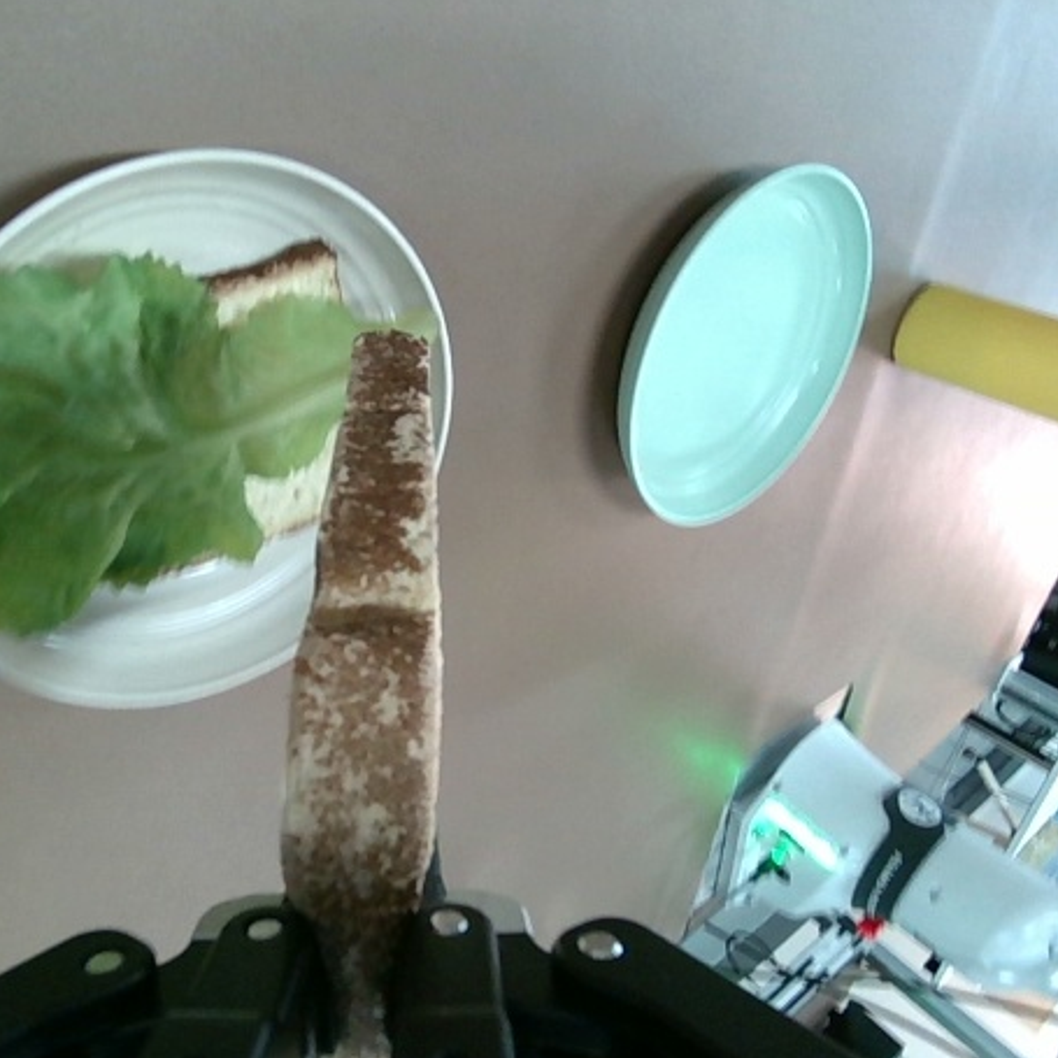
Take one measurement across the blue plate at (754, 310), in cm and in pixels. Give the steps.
True size: about 19.4 cm
Edges: (661, 517), (825, 165)
Size in the image = sqrt((825 - 661)^2 + (517 - 165)^2) = 388 px
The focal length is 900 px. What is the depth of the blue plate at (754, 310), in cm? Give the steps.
Depth = focal length * true size / size in the image = 900 * 19.4 / 388 = 45.0 cm
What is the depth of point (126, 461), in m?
0.28
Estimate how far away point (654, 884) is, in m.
0.82
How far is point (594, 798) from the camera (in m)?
0.66
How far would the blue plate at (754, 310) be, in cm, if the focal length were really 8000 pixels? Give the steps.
Depth = focal length * true size / size in the image = 8000 * 19.4 / 388 = 400.0 cm
